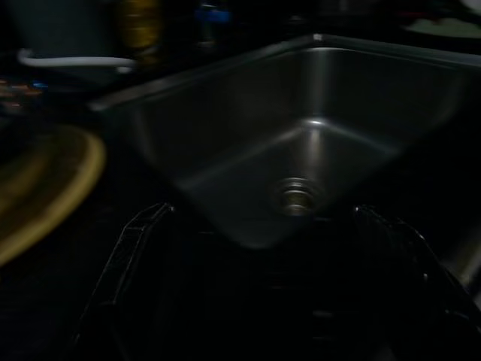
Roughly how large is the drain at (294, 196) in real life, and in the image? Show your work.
Actual size: about 9.2 cm
Edge pixels: (272, 196), (320, 196)
Size in pixels = 320 - 272 = 48 px
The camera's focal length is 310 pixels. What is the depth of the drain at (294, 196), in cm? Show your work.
Distance from the camera = focal length * actual size / size in pixels = 310 * 9.2 / 48 = 59.4 cm
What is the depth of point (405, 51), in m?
0.574
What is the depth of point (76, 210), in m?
0.198
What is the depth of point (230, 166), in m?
0.644
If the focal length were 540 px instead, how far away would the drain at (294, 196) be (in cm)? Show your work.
Distance from the camera = focal length * actual size / size in pixels = 540 * 9.2 / 48 = 103.5 cm
